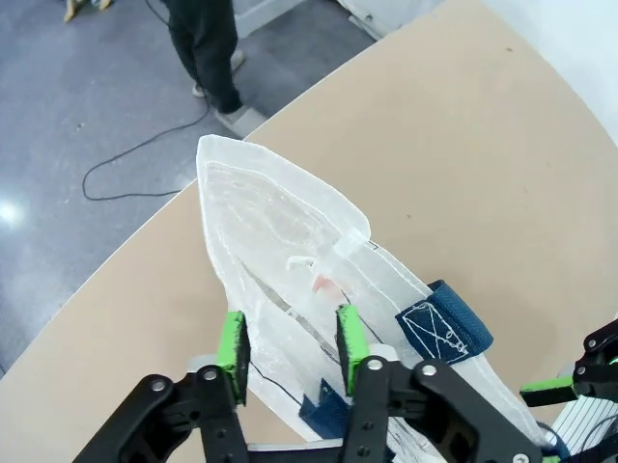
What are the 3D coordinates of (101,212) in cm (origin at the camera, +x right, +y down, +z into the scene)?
(-86.2, -9.9, 128.3)

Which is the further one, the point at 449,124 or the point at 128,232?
the point at 128,232

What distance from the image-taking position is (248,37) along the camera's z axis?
1.518 metres

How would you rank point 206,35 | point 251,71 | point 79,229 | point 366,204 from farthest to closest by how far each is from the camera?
point 251,71
point 79,229
point 206,35
point 366,204

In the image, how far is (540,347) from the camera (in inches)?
15.74

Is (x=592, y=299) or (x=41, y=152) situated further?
(x=41, y=152)

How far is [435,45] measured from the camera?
48.7 cm

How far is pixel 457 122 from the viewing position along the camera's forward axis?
0.457m

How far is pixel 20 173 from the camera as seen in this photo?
1.284 metres

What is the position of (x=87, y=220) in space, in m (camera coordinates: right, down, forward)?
(-0.932, -0.068, 1.272)

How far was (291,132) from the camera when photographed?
16.73 inches

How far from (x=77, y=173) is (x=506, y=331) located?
64.11 inches

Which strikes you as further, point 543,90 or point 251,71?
point 251,71

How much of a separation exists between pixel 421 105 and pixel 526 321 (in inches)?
13.27

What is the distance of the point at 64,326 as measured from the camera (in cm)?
35.2

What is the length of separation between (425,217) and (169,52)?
5.214ft

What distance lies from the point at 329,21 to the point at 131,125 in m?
1.106

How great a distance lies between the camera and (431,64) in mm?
476

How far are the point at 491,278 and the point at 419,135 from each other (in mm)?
213

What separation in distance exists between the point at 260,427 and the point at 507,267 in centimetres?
37.3

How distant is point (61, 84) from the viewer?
138.9cm

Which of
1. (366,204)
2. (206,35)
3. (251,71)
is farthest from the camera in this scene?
(251,71)

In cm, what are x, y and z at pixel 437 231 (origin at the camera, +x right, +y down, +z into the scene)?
(16.2, -0.7, 41.9)
